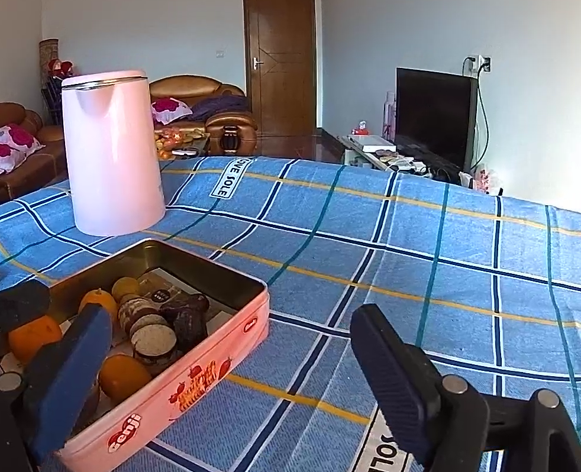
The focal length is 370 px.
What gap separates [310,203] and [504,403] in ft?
1.381

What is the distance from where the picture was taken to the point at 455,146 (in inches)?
62.42

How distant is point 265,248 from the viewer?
433mm

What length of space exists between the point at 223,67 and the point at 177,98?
0.825 meters

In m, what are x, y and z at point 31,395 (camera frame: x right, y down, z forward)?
(-0.059, 0.040, 0.065)

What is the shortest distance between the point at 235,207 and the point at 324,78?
4217mm

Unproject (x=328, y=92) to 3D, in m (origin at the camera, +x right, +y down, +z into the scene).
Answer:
(0.496, -1.715, 4.160)

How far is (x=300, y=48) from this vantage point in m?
4.096

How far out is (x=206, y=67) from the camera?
12.849 ft

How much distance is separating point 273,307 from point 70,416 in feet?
0.855

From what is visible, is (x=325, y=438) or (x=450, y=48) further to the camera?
(x=450, y=48)

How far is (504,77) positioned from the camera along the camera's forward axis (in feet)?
4.405

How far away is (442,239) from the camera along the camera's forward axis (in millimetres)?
423

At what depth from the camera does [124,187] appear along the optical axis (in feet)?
1.420

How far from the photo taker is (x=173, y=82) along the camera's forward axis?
11.690 ft

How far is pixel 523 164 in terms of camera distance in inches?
52.14

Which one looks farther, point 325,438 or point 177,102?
point 177,102

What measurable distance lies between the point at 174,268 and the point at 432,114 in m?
1.758

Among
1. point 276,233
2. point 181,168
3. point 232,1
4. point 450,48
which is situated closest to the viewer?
point 276,233

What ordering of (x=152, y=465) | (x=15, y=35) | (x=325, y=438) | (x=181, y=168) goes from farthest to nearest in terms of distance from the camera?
(x=15, y=35), (x=181, y=168), (x=325, y=438), (x=152, y=465)

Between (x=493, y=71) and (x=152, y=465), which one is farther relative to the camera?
(x=493, y=71)

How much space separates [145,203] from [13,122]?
10.502ft

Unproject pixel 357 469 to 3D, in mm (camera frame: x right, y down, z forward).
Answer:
(47, 143, 188)
